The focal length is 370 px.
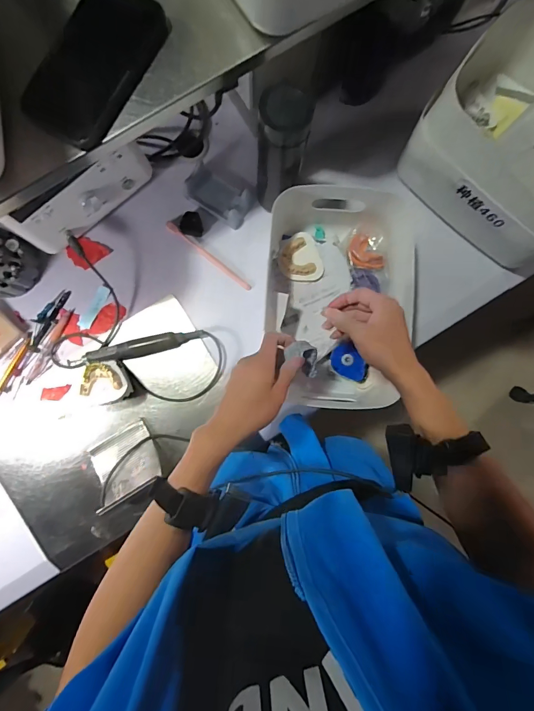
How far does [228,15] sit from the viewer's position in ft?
1.24

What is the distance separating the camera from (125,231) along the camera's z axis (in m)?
0.61

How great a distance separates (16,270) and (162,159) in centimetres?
29.2

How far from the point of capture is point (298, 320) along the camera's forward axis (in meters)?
0.62

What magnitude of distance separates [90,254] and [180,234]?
5.93 inches

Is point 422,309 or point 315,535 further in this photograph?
point 422,309

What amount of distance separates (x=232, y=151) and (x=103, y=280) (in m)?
0.30

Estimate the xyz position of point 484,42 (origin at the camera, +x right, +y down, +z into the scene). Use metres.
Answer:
(0.286, -0.413, 0.482)

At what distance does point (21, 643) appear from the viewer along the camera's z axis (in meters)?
0.88

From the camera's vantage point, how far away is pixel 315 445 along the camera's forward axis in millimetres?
561

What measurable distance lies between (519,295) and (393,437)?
1.36m

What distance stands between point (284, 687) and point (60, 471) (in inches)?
20.64

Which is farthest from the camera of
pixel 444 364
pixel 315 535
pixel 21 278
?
pixel 444 364

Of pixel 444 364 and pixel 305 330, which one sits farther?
pixel 444 364

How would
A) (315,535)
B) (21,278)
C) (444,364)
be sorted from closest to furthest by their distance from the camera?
(315,535) → (21,278) → (444,364)

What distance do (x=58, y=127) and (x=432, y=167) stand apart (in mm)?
494

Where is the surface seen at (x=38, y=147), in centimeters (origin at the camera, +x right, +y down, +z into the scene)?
(-23.6, -21.6, 38.0)

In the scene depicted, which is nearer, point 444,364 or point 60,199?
point 60,199

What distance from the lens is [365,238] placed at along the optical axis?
589 mm

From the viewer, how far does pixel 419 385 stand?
0.42m

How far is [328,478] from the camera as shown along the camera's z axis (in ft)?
1.61

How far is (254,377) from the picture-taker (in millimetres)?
409

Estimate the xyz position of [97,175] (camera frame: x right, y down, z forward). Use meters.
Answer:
(-0.244, -0.260, 0.531)
